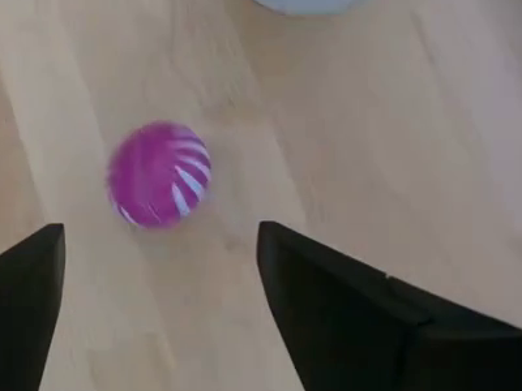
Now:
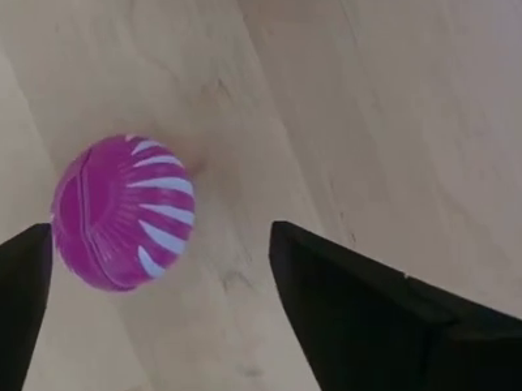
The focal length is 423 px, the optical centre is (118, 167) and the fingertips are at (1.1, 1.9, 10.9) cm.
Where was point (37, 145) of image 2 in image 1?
[95, 134]
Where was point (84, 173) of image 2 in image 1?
[138, 141]
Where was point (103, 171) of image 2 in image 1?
[153, 139]
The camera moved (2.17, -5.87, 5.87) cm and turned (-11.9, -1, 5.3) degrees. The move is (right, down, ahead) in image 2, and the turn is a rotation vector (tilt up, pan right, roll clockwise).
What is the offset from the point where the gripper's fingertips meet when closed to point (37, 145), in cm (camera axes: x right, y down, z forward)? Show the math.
Same point in image 1: (95, 134)
Lens distortion: small
With the camera's turn undone = (95, 134) rotated by (11.9, 1, -5.3) degrees = (94, 45)
Disparity in y = 45 − 145 = -100 px
Pixels from centre = 45 − 167 = -122 px
Depth = (focal length × move down − pixels from centre × move ahead) ÷ disparity = (423 × (-5.87) − (-122) × 5.87) ÷ (-100) = (-2483.01 − (-716.14)) ÷ (-100) = -1766.87 ÷ (-100) = 17.7 cm
Right of the camera = (x − centre x) × depth ÷ focal length = (37 − 118) × 17.7 ÷ 423 = -3.4 cm
Down from the camera = (y − centre y) × depth ÷ focal length = (145 − 167) × 17.7 ÷ 423 = -0.9 cm
From the fingertips = (right, down, depth) − fingertips = (-3.4, -0.9, 17.7) − (1.1, 1.9, 10.9) = (-4.5, -2.8, 6.8) cm
Would the fingertips close on that exact spot? no
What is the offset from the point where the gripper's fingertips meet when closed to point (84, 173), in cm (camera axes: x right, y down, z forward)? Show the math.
Same point in image 1: (138, 141)
Lens distortion: small
With the camera's turn undone = (138, 141) rotated by (11.9, 1, -5.3) degrees = (140, 48)
Disparity in y = 48 − 173 = -125 px
Pixels from centre = 48 − 167 = -119 px
Depth = (focal length × move down − pixels from centre × move ahead) ÷ disparity = (423 × (-5.87) − (-119) × 5.87) ÷ (-125) = (-2483.01 − (-698.53)) ÷ (-125) = -1784.48 ÷ (-125) = 14.3 cm
Right of the camera = (x − centre x) × depth ÷ focal length = (84 − 118) × 14.3 ÷ 423 = -1.1 cm
Down from the camera = (y − centre y) × depth ÷ focal length = (173 − 167) × 14.3 ÷ 423 = 0.2 cm
From the fingertips = (right, down, depth) − fingertips = (-1.1, 0.2, 14.3) − (1.1, 1.9, 10.9) = (-2.2, -1.7, 3.4) cm
Would the fingertips close on that exact spot? no
